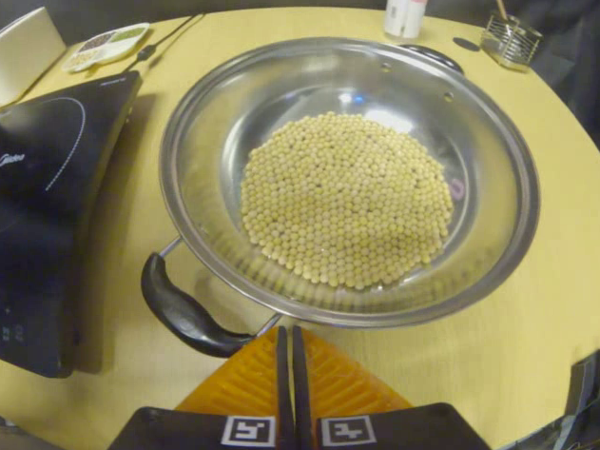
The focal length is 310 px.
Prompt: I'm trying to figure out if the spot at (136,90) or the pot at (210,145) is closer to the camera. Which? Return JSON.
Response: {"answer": "pot at (210,145)"}

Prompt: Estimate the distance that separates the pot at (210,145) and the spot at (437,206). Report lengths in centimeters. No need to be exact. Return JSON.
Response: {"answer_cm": 18}

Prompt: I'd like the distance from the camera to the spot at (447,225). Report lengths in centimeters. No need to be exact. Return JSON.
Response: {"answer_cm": 21}

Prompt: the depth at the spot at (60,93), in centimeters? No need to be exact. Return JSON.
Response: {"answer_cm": 25}

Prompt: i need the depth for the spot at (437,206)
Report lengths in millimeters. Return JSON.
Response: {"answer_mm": 222}

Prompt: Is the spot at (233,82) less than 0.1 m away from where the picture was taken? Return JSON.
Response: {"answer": false}

